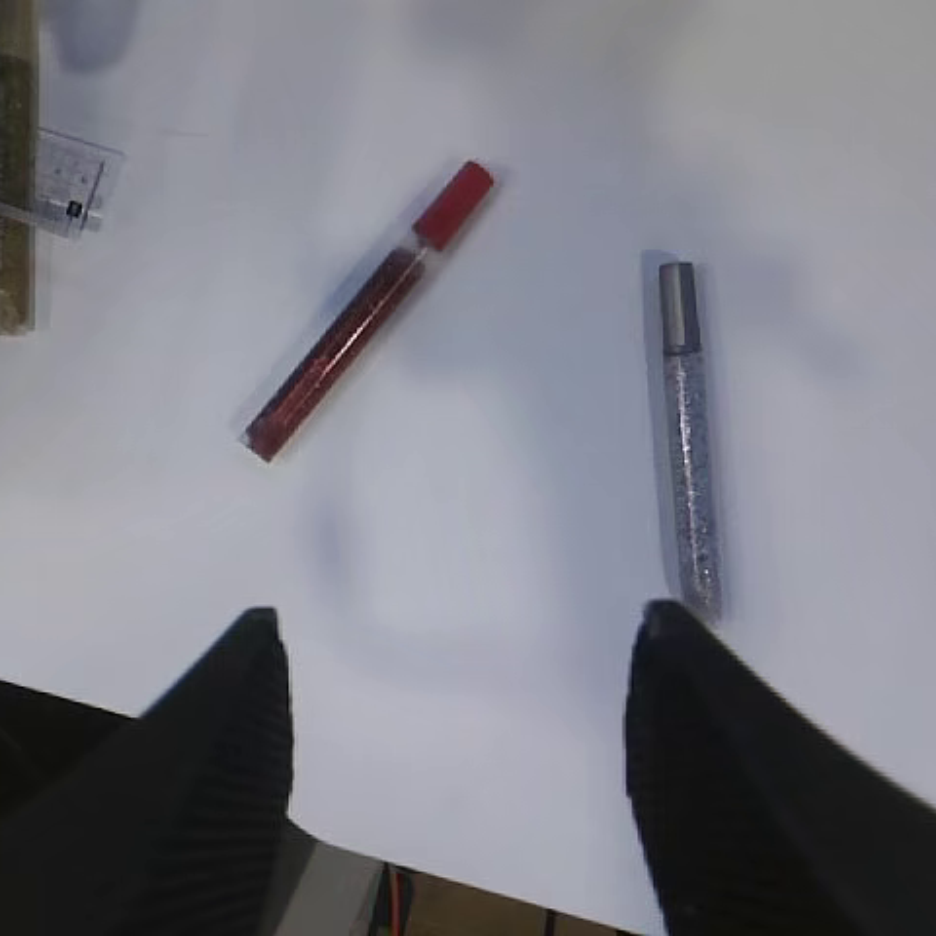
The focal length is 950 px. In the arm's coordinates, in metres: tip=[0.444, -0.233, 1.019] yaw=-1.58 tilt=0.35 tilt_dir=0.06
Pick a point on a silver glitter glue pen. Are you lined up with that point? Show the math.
Silver glitter glue pen: pixel (677, 283)
Spot straight below the gripper: (456, 450)
Error right in the picture ≈ 0.078 m
Error up in the picture ≈ 0.060 m
Picture right, in the arm's axes = (cos(yaw), sin(yaw)) = (cos(-1.58), sin(-1.58)) = (-0.009, -1.000)
Picture up, in the arm's axes = (-sin(yaw), cos(yaw)) = (1.000, -0.009)
Move = error right * picture right + error up * picture up = 0.078 * (-0.009, -1.000) + 0.060 * (1.000, -0.009) = (0.059, -0.079) m
New position = tip + move = (0.444, -0.233) + (0.059, -0.079) = (0.503, -0.312) m
Distance to move = sqrt(0.059^2 + (-0.079)^2) = 0.099 m
Lined up (within 0.02 m)? 0.099 >= 0.02, so no
